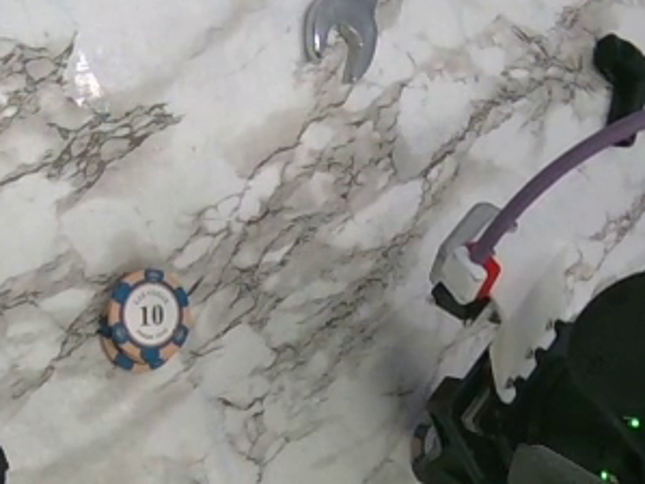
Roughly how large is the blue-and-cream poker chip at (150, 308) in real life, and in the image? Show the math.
Physical size ≈ 4.7 cm
Opposite edges: (130, 371), (163, 270)
Size in pixels = √((163 - 130)² + (371 - 270)²) = 106 px
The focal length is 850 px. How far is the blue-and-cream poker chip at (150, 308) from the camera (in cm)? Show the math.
Distance from the camera = focal length × physical size / size in pixels = 850 × 4.7 / 106 = 37.7 cm
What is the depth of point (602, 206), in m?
0.607
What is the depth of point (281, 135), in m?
0.422
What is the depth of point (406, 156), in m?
0.478
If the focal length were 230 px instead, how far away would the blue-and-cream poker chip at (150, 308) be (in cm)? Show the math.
Distance from the camera = focal length × physical size / size in pixels = 230 × 4.7 / 106 = 10.2 cm
